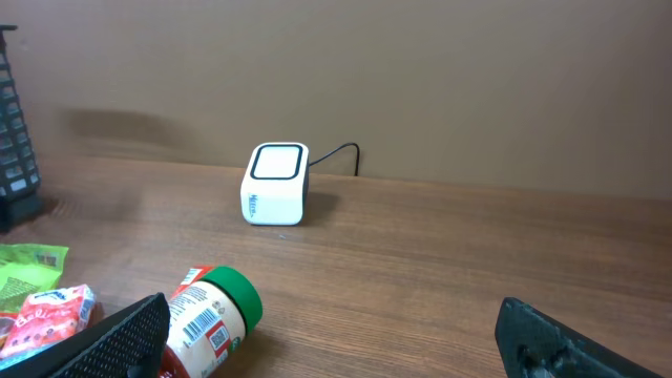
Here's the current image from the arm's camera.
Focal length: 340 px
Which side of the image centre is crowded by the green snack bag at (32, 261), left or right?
left
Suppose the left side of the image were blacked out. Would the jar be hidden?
yes
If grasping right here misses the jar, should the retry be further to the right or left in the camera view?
left
